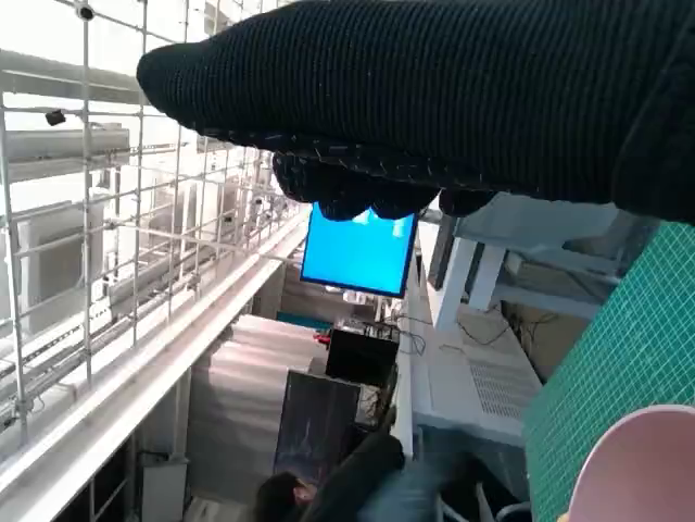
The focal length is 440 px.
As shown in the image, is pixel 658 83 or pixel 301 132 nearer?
pixel 658 83

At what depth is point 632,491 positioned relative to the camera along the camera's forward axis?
0.245 meters

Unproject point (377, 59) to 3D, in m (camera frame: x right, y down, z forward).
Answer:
(0.004, -0.029, 0.063)

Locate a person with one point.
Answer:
[358,479]

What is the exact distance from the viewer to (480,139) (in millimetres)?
62

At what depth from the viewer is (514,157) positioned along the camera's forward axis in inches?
2.40

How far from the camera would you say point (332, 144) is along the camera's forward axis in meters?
0.071

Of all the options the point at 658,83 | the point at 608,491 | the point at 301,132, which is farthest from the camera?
the point at 608,491

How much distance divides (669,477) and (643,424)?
0.045 metres

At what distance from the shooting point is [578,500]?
0.245m

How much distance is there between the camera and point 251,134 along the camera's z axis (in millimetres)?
76

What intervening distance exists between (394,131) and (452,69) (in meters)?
0.012

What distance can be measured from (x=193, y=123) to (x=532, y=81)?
5.6 centimetres

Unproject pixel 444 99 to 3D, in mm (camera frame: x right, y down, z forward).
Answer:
(14, -22, 61)

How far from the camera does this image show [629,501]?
24.7 centimetres

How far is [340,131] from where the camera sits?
6.9 cm

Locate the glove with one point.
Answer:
(434,98)

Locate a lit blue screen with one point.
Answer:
[358,253]

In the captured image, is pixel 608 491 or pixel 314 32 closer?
pixel 314 32
